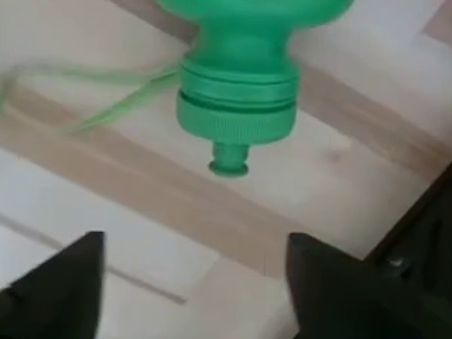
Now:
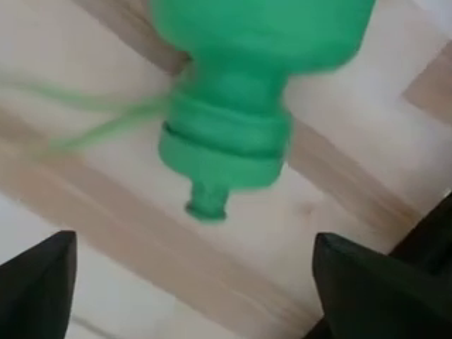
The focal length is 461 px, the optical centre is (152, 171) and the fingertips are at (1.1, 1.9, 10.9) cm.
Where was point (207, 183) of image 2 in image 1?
[226, 143]
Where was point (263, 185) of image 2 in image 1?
[279, 138]
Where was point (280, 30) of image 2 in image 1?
out of view
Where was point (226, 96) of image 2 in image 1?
[234, 58]
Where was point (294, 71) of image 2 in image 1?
[294, 26]
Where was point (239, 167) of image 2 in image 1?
[254, 124]
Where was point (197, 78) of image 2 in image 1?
[204, 45]
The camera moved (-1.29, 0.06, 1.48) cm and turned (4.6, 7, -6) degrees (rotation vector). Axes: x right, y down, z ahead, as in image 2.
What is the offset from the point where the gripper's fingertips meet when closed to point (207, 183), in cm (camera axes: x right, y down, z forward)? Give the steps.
Match in image 1: (226, 143)
Lens distortion: small
Without the rotation = (226, 143) rotated by (-4.6, -7, 6) degrees = (170, 185)
Disparity in x = 170 − 207 = -37 px
Pixels from centre = 170 − 152 = 18 px
Depth = (focal length × move right − pixels from centre × move ahead) ÷ disparity = (461 × (-1.29) − 18 × 1.48) ÷ (-37) = (-594.69 − 26.64) ÷ (-37) = -621.33 ÷ (-37) = 16.8 cm
Right of the camera = (x − centre x) × depth ÷ focal length = (207 − 152) × 16.8 ÷ 461 = 2.0 cm
Down from the camera = (y − centre y) × depth ÷ focal length = (183 − 171) × 16.8 ÷ 461 = 0.4 cm
Offset = (right, down, depth) − fingertips = (2.0, 0.4, 16.8) − (1.1, 1.9, 10.9) = (0.9, -1.5, 5.9) cm
Would the fingertips close on that exact spot? no
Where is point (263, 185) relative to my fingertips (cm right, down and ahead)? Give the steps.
Match in image 1: (279, 138)
Lens distortion: small
Without the rotation = (279, 138) rotated by (-4.6, -7, 6) degrees = (221, 186)
Disparity in x = 221 − 263 = -42 px
Pixels from centre = 221 − 152 = 69 px
Depth = (focal length × move right − pixels from centre × move ahead) ÷ disparity = (461 × (-1.29) − 69 × 1.48) ÷ (-42) = (-594.69 − 102.12) ÷ (-42) = -696.81 ÷ (-42) = 16.6 cm
Right of the camera = (x − centre x) × depth ÷ focal length = (263 − 152) × 16.6 ÷ 461 = 4.0 cm
Down from the camera = (y − centre y) × depth ÷ focal length = (185 − 171) × 16.6 ÷ 461 = 0.5 cm
Offset = (right, down, depth) − fingertips = (4.0, 0.5, 16.6) − (1.1, 1.9, 10.9) = (2.9, -1.4, 5.7) cm
Would the fingertips close on that exact spot? no
